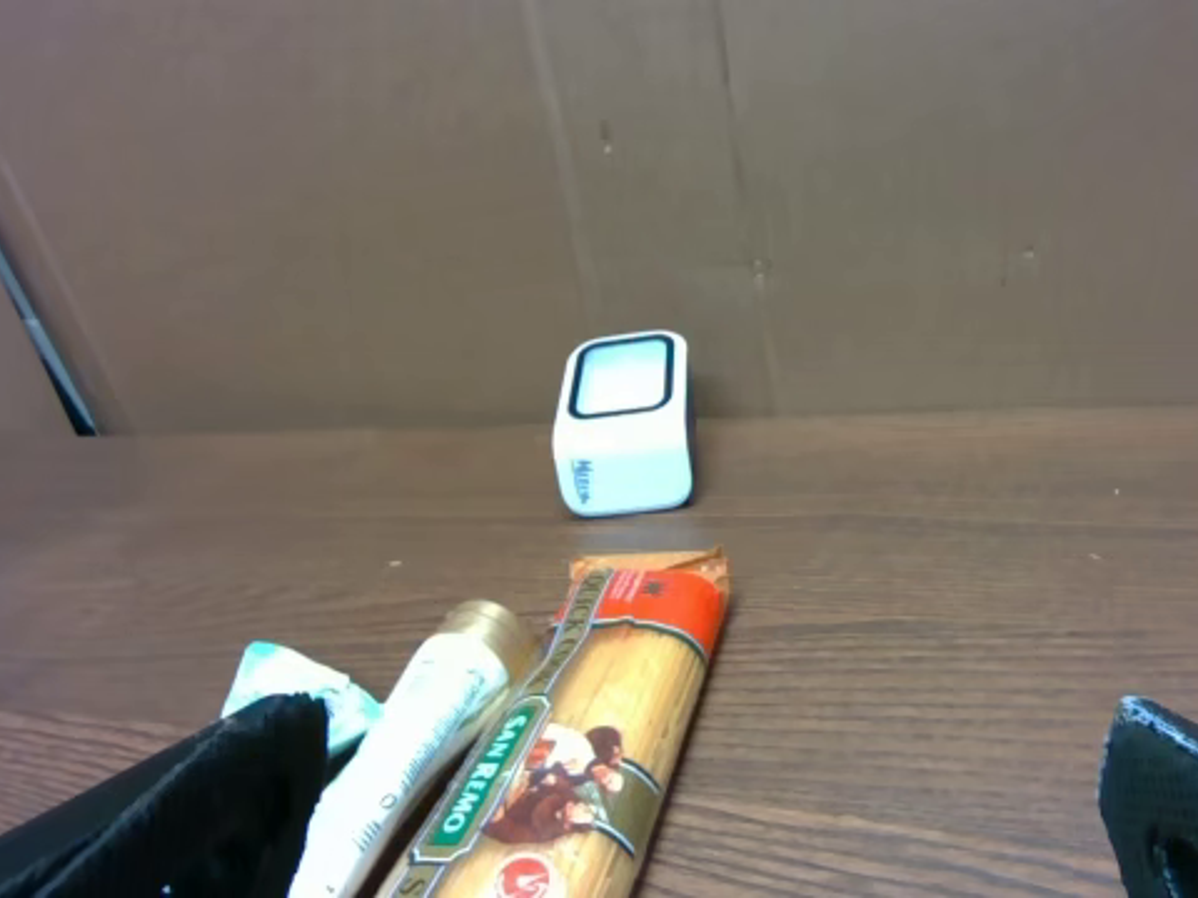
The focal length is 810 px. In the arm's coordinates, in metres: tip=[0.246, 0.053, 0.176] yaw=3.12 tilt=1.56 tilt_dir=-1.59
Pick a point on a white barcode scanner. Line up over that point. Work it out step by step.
White barcode scanner: at (622, 425)
Where the gripper would land: below the picture
Gap right in the picture ≈ -0.078 m
Gap up in the picture ≈ 0.415 m
Picture right, in the arm's axes = (cos(yaw), sin(yaw)) = (cos(3.12), sin(3.12)) = (-1.000, 0.022)
Picture up, in the arm's axes = (-sin(yaw), cos(yaw)) = (-0.022, -1.000)
Move = gap right × picture right + gap up × picture up = -0.078 × (-1.000, 0.022) + 0.415 × (-0.022, -1.000) = (0.069, -0.417) m
New position = tip + move = (0.246, 0.053) + (0.069, -0.417) = (0.315, -0.364) m
Distance to move = √(0.069² + (-0.417)²) = 0.423 m
Already lined up (within 0.02 m)? 0.423 ≥ 0.02, so no
